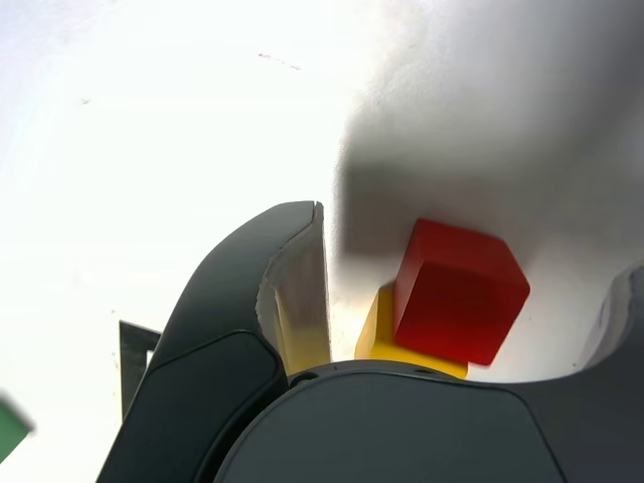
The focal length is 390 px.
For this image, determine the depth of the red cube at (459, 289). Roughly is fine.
14 cm
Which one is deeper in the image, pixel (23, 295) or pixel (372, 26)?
pixel (23, 295)
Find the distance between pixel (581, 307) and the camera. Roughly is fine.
18 cm
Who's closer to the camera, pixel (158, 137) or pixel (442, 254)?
pixel (442, 254)
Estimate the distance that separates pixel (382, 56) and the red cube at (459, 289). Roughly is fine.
9 cm
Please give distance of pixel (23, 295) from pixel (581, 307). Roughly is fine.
31 cm
